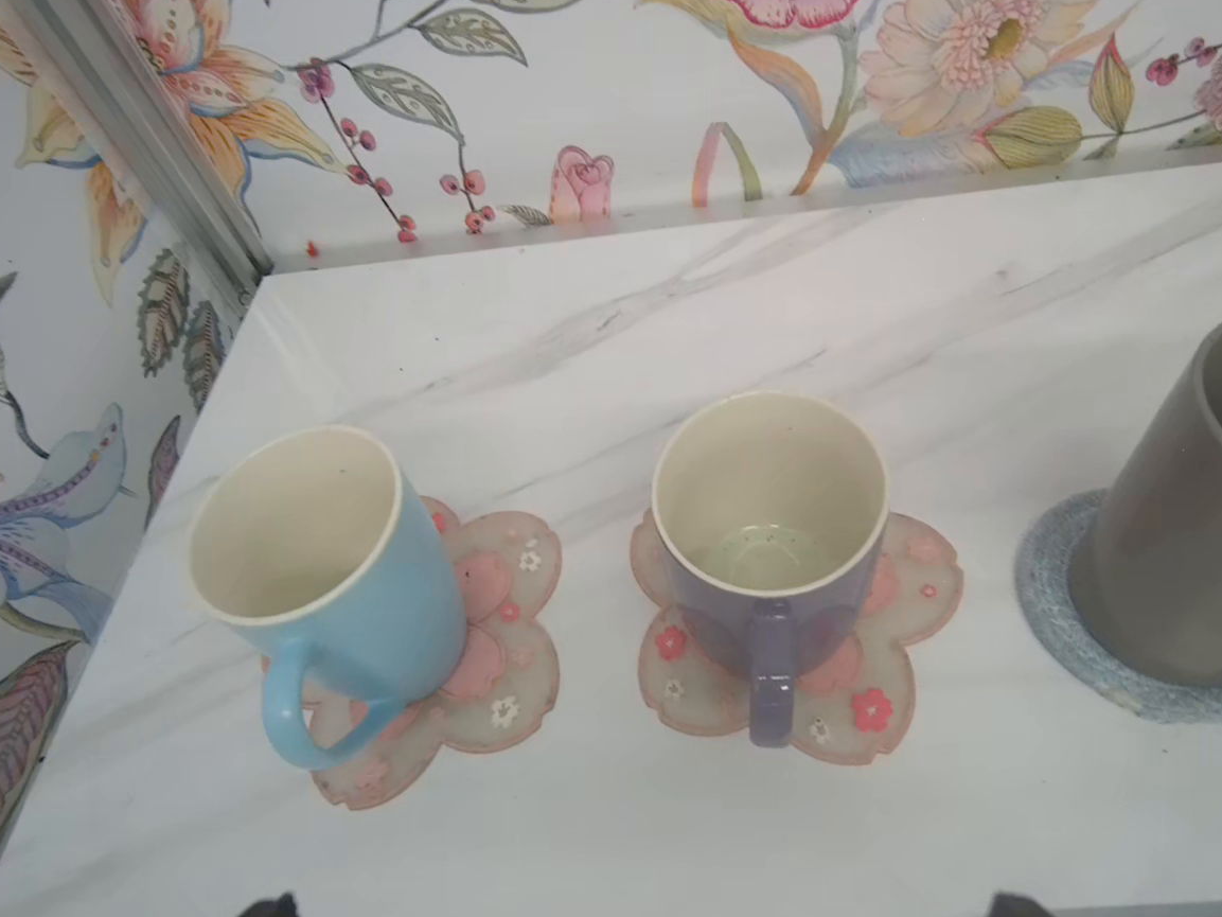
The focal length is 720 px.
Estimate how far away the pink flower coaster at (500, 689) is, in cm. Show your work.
Actual span: about 13.3 cm
Opposite edges: (417, 778), (523, 513)
Span in the image = sqrt((523 - 417)^2 + (778 - 513)^2) = 285 px
Distance from the camera = focal length * actual span / span in the image = 720 * 13.3 / 285 = 33.6 cm
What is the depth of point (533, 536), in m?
0.374
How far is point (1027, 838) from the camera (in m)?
0.269
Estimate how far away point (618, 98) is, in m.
0.472
